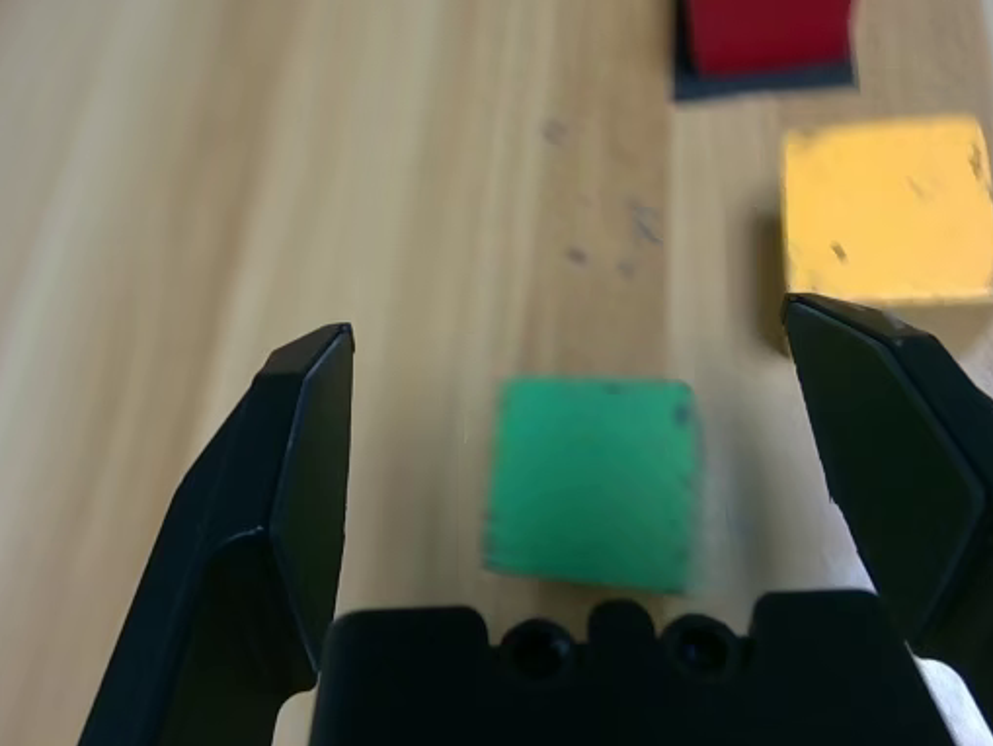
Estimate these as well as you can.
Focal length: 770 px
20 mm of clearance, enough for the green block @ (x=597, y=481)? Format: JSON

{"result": false}

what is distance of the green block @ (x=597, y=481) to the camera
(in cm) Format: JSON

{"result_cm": 15.0}

